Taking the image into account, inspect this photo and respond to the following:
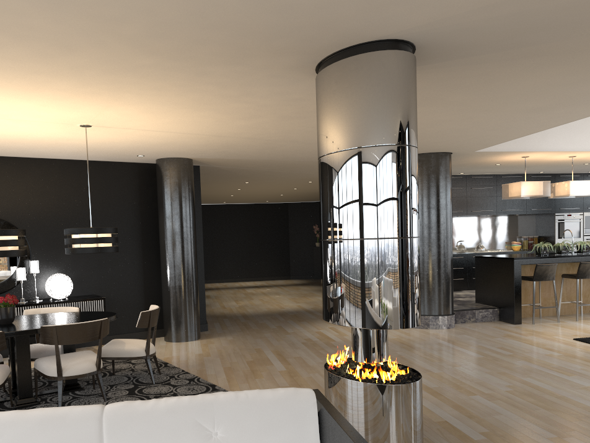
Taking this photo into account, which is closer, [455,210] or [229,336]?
[229,336]

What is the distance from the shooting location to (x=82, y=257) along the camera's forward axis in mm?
7934

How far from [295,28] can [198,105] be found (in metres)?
1.94

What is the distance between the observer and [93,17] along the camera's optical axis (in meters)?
3.05

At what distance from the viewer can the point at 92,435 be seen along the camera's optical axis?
2.26 metres

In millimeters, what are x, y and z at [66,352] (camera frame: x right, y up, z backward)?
(-2327, -1332, -5441)

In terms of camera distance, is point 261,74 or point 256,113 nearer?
point 261,74

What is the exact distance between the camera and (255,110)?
534 centimetres

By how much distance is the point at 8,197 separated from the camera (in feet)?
24.4

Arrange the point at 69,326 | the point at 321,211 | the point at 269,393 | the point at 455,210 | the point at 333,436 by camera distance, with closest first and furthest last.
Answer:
the point at 333,436, the point at 269,393, the point at 321,211, the point at 69,326, the point at 455,210

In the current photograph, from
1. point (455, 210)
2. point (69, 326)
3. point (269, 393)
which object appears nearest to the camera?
point (269, 393)

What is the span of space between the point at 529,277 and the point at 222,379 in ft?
18.4

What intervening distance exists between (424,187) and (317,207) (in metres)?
11.0

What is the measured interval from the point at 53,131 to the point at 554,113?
17.7ft

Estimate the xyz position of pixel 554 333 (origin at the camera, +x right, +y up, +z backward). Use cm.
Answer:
(375, -162, -785)

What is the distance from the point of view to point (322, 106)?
3931 mm

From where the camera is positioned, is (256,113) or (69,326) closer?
(69,326)

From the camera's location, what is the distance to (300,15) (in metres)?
3.15

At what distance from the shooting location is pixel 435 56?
13.0ft

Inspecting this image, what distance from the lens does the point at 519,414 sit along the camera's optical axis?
441 cm

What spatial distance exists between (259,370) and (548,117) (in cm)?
428

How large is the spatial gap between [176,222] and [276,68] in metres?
4.45

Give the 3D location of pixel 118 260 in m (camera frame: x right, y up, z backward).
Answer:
(-2.67, -0.59, -8.23)
